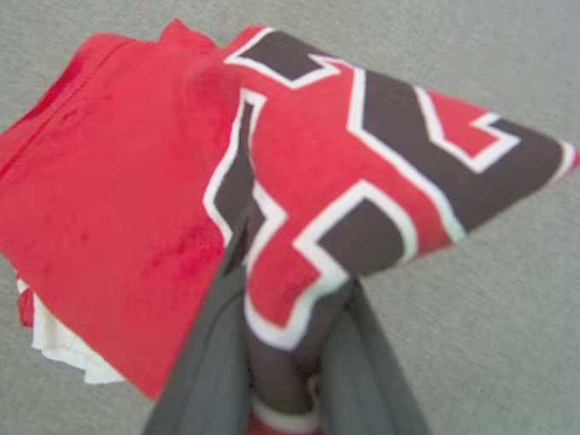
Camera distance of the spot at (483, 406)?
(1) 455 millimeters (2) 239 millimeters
2
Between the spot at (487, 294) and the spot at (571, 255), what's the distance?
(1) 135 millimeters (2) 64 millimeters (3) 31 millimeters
2
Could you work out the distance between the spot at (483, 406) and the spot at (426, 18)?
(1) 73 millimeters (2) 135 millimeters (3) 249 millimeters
3
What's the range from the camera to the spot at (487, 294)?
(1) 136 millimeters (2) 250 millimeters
2
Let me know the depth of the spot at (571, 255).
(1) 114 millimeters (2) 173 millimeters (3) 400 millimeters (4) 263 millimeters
4
